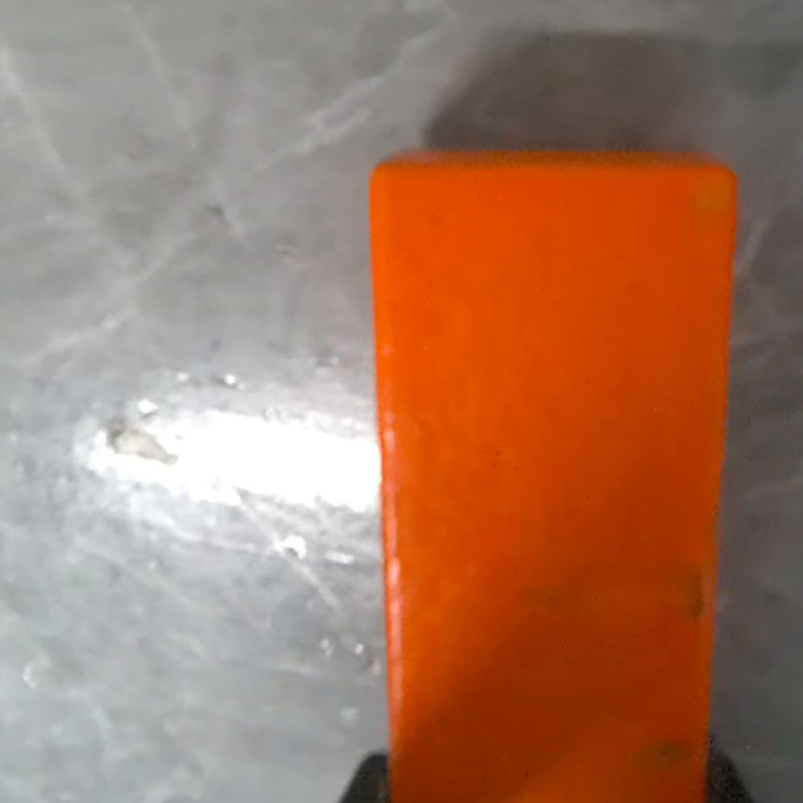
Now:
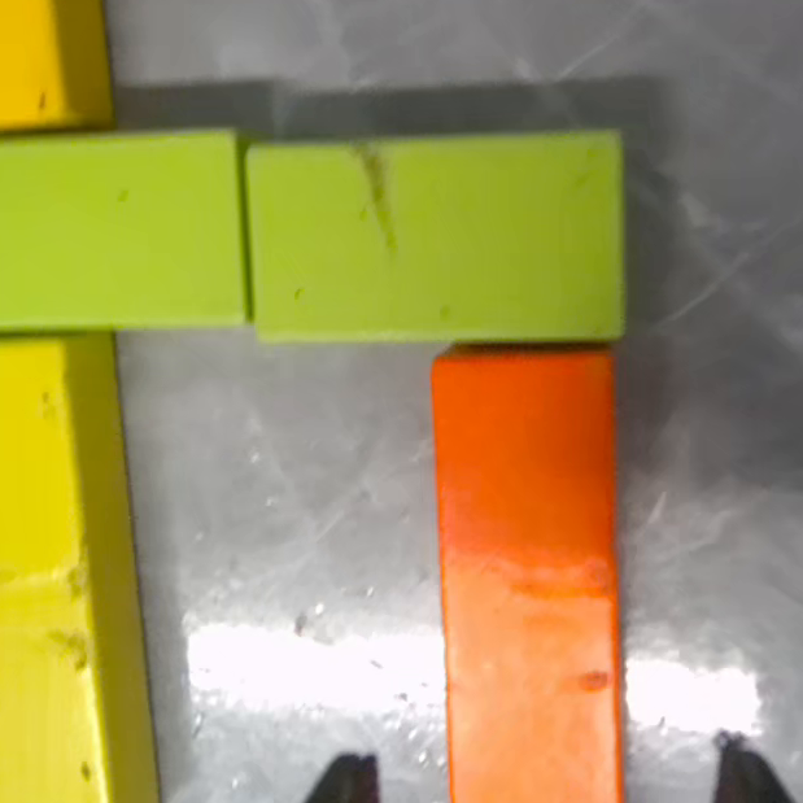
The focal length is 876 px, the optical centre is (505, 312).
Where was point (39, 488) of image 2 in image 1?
out of view
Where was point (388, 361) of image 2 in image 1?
out of view
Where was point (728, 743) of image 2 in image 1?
out of view
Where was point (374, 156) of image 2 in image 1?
out of view
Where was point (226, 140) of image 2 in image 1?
out of view
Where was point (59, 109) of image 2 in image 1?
out of view
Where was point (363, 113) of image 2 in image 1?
out of view
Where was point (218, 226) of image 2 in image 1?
out of view
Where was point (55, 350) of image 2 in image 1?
out of view
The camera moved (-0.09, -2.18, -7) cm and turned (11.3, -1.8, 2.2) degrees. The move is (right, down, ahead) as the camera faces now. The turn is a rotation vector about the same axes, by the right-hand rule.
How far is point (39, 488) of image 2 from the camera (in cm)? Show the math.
Same point in image 1: out of view, so can't triangulate
Estimated depth ≈ 15.2 cm
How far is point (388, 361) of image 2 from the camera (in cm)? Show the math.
Same point in image 1: out of view, so can't triangulate
Estimated depth ≈ 15.6 cm
